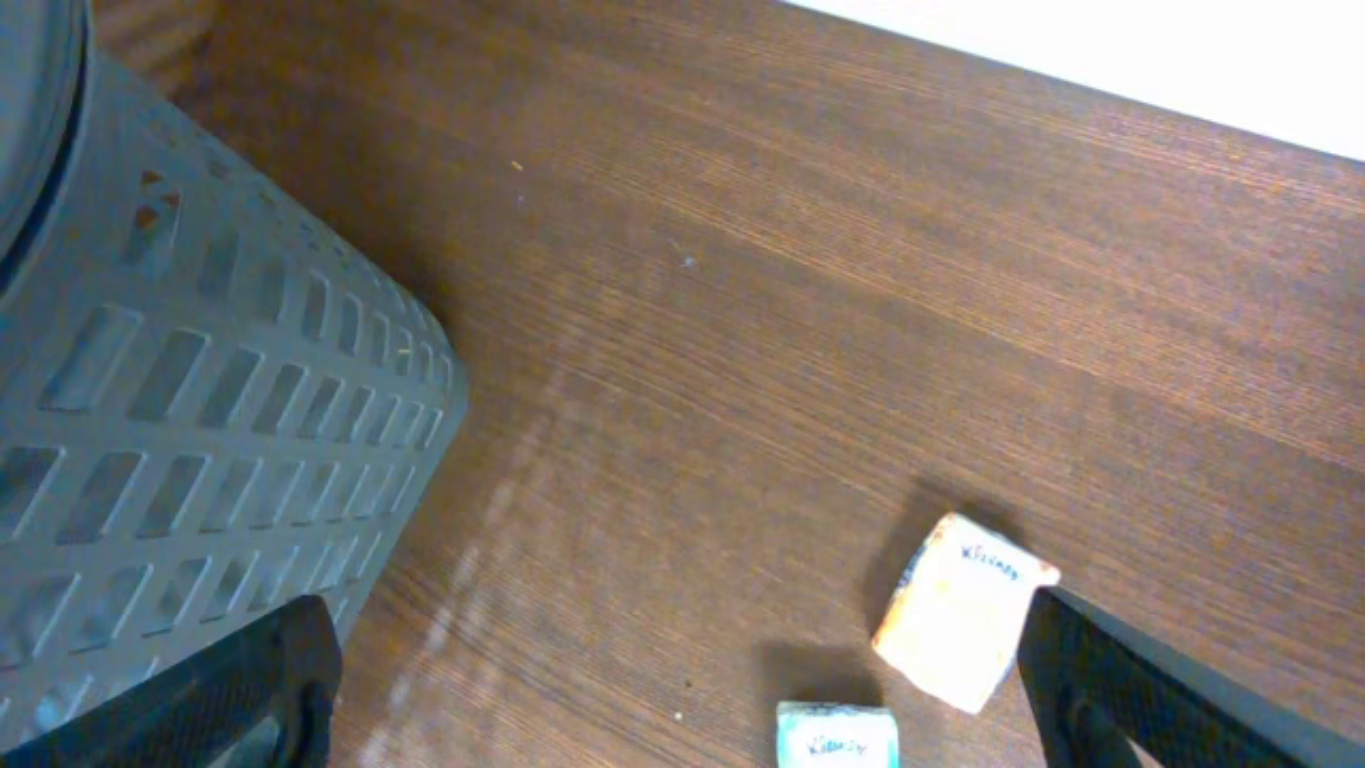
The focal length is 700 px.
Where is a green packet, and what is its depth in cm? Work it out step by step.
Pixel: (832, 734)
Edge pixels: (777, 734), (896, 734)
Size in pixels = 896 - 777 = 119 px
True size ≈ 5.5 cm
Distance = focal length × true size / size in pixels = 700 × 5.5 / 119 = 32.4 cm
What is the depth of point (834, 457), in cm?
36.2
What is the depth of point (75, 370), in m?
0.138
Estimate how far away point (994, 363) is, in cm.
35.8
